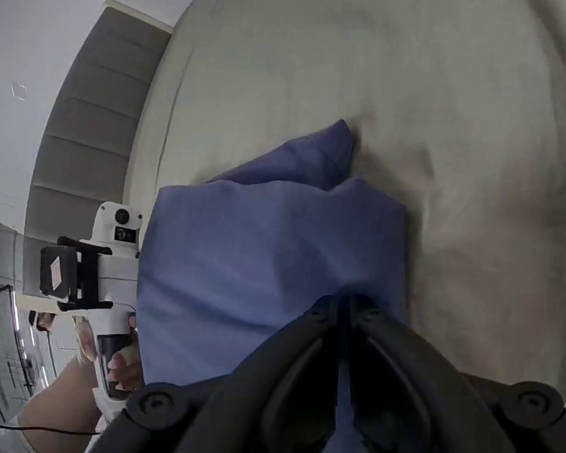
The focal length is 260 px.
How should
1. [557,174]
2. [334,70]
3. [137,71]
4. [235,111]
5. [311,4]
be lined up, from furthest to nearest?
1. [137,71]
2. [235,111]
3. [311,4]
4. [334,70]
5. [557,174]

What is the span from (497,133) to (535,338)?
76 millimetres

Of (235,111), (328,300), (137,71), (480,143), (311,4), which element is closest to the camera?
(480,143)

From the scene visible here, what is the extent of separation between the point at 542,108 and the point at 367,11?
119mm

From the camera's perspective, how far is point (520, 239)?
61 millimetres

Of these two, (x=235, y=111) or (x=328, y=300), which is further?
(x=235, y=111)

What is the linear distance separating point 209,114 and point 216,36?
169 mm

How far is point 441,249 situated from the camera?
0.084m

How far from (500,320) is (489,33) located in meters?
0.118

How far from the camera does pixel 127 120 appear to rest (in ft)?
2.684

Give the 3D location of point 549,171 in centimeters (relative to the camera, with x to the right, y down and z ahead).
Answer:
(8.6, -1.5, 5.3)

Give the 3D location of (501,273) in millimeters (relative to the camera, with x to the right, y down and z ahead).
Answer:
(72, 19, 66)

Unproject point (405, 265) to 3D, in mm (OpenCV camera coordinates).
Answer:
(49, 17, 98)

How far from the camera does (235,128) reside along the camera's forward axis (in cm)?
20.7

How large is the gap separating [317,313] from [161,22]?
1.367 metres

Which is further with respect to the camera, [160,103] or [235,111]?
[160,103]

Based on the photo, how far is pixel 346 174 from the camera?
119mm

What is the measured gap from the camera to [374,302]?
0.098m

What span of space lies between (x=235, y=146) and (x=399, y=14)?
0.498ft

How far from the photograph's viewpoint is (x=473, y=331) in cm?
7.2

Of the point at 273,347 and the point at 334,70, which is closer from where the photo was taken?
the point at 273,347

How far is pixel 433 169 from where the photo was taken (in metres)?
0.087

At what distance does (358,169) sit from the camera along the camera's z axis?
4.49 inches
